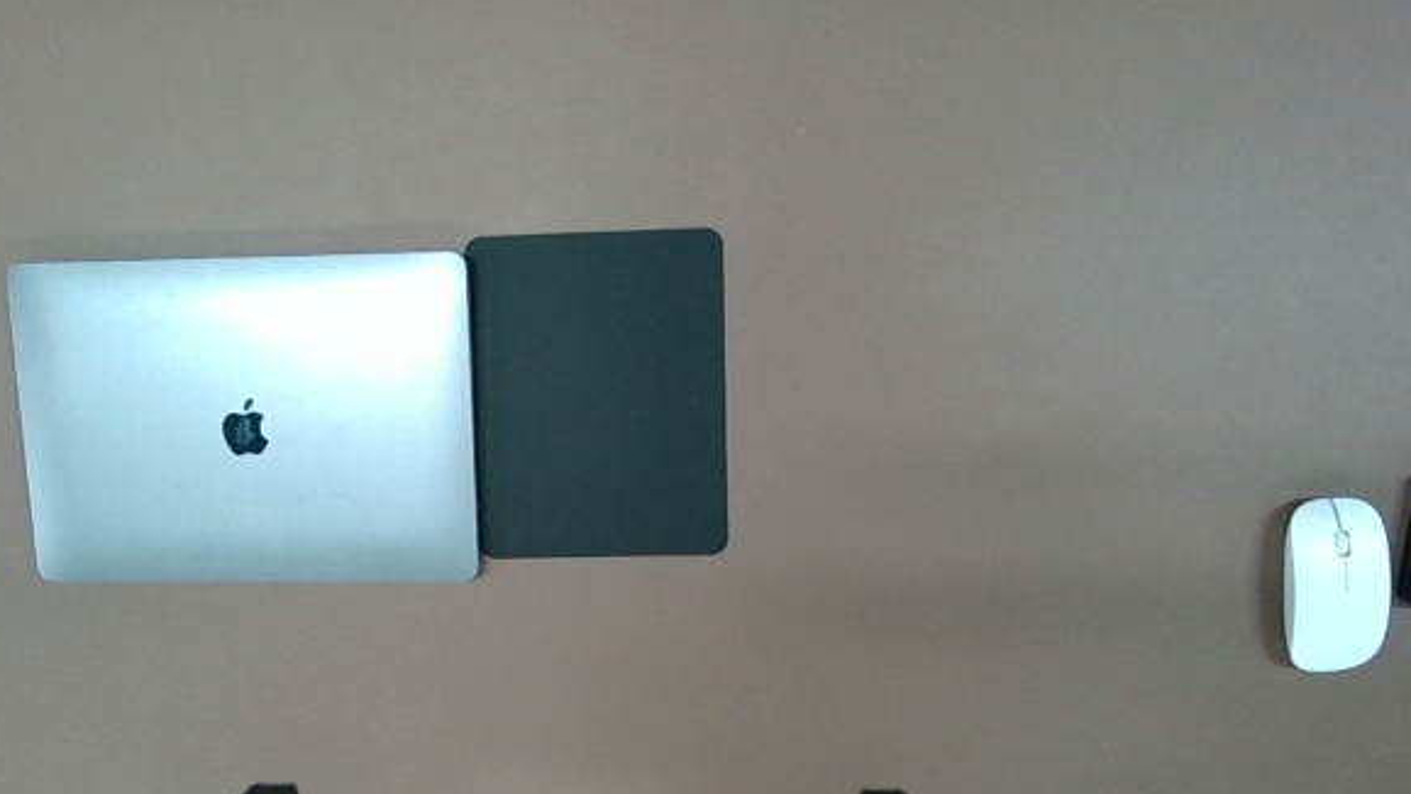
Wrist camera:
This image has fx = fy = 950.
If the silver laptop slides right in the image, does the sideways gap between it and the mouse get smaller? yes
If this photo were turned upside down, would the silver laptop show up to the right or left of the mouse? right
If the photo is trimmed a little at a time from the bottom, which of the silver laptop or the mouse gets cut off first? the mouse
